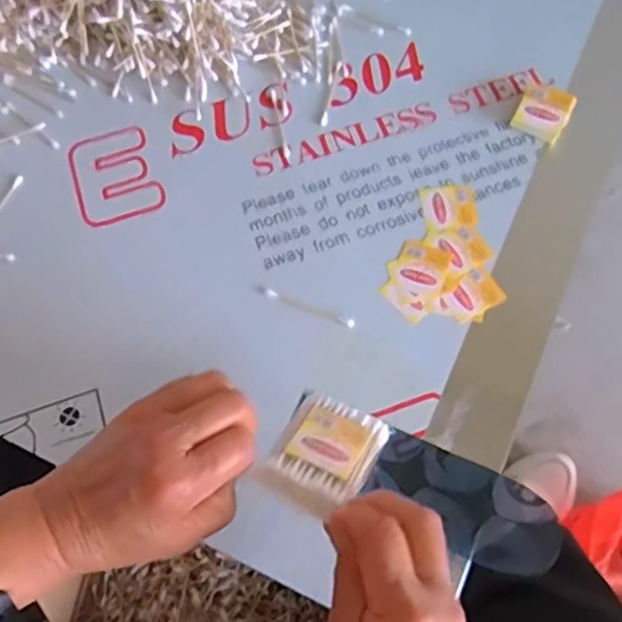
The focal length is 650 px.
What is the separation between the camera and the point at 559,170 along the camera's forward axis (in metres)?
0.543

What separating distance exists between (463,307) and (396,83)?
0.223 m

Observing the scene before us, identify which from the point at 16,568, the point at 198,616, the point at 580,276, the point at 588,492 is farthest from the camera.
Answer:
the point at 580,276

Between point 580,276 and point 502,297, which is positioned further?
point 580,276

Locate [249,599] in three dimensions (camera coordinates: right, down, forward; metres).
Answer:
(-0.072, 0.341, 0.768)

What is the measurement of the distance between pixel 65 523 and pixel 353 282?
0.273m

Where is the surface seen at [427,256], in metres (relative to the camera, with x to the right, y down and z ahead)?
(0.092, -0.043, 0.511)

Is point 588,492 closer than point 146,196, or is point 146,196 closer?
point 146,196

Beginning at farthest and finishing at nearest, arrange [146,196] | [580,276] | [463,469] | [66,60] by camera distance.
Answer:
[580,276], [66,60], [146,196], [463,469]

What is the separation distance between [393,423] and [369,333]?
0.071m

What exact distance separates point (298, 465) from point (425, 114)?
34.4 centimetres

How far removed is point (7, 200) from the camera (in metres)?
0.545

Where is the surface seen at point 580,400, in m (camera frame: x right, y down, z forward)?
(0.387, 0.129, 0.933)

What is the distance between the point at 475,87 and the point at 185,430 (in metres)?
0.414

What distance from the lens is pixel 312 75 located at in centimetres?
58.5

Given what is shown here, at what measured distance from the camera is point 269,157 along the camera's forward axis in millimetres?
556

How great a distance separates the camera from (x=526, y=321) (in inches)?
19.08

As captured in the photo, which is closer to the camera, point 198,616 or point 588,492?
point 198,616

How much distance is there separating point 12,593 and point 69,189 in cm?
34.2

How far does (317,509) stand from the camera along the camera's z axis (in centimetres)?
35.9

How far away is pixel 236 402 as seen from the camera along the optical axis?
13.45 inches

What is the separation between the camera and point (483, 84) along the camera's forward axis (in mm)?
577

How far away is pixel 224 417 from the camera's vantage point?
0.338 m
